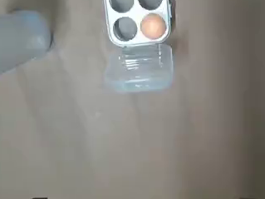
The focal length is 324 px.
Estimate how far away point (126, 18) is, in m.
0.544
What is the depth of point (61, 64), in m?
0.587
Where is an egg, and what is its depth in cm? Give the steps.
Pixel: (153, 28)
Edge pixels: (146, 16), (160, 37)
Apparent size = sqrt((160 - 146)^2 + (37 - 16)^2) = 25 px
Physical size ≈ 4.1 cm
Distance from the camera = focal length * physical size / apparent size = 324 * 4.1 / 25 = 53.1 cm
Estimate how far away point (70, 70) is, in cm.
59.0
